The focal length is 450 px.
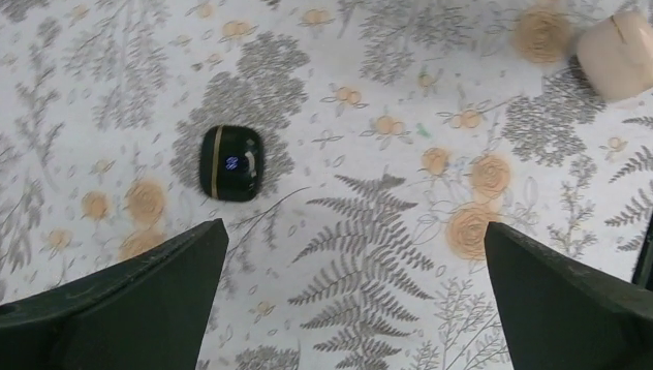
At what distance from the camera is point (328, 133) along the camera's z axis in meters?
0.319

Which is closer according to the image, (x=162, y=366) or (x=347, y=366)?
(x=162, y=366)

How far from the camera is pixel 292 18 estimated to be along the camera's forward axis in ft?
1.056

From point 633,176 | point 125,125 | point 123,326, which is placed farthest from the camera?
point 125,125

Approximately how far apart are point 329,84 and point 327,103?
0.56 inches

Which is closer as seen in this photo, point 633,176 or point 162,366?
point 162,366

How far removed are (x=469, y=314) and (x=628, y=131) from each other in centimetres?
17.0

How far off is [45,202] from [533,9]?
0.383m

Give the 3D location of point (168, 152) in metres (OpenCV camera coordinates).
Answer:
(-0.114, -0.024, 0.333)

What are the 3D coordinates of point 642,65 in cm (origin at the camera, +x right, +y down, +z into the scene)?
(20.2, -7.6, 26.6)

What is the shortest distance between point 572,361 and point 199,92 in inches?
11.85

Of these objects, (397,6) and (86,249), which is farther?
(86,249)

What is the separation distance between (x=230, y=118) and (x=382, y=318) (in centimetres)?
18.0

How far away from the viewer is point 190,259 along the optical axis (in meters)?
0.123

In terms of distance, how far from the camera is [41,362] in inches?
2.69

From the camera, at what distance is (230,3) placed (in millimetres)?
327

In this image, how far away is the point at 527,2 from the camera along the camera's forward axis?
0.989 feet

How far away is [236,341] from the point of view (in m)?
0.327

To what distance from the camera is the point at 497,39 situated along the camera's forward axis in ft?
0.998

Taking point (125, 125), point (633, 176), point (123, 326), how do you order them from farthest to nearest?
point (125, 125)
point (633, 176)
point (123, 326)

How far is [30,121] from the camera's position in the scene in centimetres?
34.6

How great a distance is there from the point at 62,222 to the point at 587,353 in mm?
359

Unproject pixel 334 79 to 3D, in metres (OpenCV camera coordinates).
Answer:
(0.006, -0.076, 0.318)
